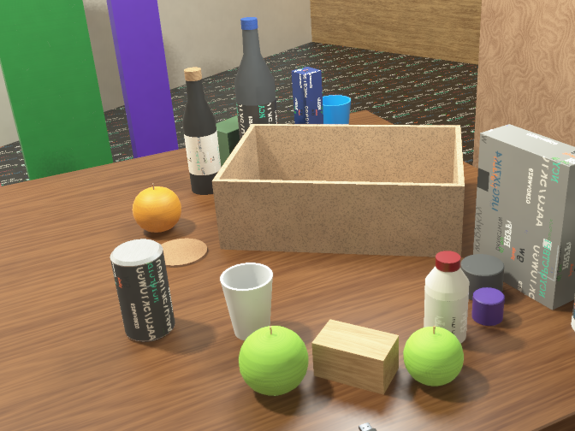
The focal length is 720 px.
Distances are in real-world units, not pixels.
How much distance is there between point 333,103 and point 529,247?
0.688m

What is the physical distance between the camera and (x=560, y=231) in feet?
2.927

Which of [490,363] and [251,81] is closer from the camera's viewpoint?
[490,363]

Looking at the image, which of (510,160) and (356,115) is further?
(356,115)

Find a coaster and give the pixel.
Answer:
[183,252]

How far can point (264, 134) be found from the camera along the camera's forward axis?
1.326m

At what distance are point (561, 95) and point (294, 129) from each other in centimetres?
68.0

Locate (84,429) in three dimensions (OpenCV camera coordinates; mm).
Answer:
(-226, 238, 807)

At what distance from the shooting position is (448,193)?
1039mm

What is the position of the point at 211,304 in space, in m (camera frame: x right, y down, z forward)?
(-0.107, 0.126, 1.015)

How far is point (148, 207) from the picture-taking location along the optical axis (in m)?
1.181

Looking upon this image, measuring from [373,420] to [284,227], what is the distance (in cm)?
40.3

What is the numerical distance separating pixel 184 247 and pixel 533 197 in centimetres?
54.9

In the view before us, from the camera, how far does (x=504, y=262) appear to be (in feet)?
3.285

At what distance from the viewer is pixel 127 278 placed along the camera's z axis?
899 mm

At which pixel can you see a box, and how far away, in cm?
[534, 210], 92.3 cm

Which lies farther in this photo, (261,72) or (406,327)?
(261,72)

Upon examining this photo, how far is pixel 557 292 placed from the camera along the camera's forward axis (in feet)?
3.069

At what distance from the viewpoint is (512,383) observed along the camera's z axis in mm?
822
